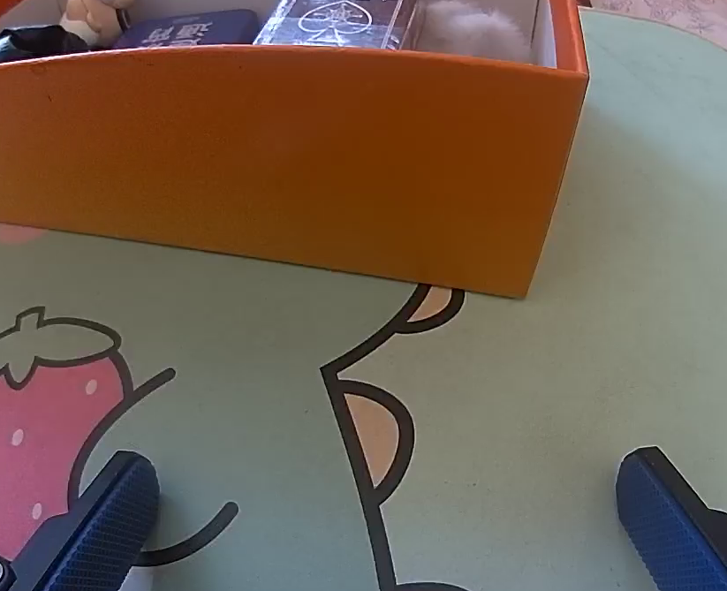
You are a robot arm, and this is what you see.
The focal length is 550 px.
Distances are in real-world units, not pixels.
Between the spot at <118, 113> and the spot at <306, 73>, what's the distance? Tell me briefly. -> I get 5 cm.
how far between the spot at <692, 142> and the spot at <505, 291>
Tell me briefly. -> Best guess: 12 cm.
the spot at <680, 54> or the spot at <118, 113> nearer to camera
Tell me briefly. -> It looks like the spot at <118, 113> is nearer.
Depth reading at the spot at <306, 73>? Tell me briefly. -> It's 10 cm away.
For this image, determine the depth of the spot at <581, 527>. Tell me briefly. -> Around 10 cm.
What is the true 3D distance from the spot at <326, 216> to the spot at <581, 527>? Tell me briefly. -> Roughly 9 cm.
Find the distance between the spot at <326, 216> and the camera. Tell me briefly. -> Close to 13 cm.
